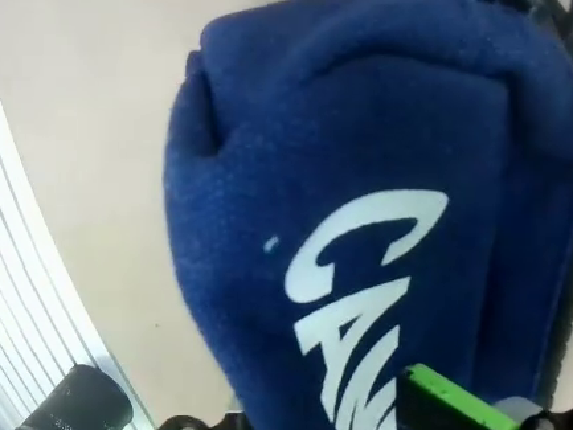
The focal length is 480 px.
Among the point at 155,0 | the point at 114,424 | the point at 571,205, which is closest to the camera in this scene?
the point at 571,205

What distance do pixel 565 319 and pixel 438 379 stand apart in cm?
5.5

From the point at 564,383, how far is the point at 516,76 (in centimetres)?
11.5

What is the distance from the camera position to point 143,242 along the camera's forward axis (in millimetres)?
171

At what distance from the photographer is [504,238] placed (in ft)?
0.374

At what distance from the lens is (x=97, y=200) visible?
170 mm

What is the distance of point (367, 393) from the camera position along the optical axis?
0.311ft

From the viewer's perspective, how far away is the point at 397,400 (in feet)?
0.341

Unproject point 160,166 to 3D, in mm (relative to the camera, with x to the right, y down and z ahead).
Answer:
(-43, -17, 157)

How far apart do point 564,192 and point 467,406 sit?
0.059 metres

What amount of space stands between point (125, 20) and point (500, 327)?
0.151 meters

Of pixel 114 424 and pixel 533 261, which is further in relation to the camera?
pixel 114 424

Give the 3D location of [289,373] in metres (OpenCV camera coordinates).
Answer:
(0.000, 0.029, 0.083)

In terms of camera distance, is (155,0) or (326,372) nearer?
(326,372)

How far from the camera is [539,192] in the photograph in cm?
10.7

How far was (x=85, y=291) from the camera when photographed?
0.617 feet

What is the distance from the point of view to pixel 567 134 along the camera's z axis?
9.9 centimetres
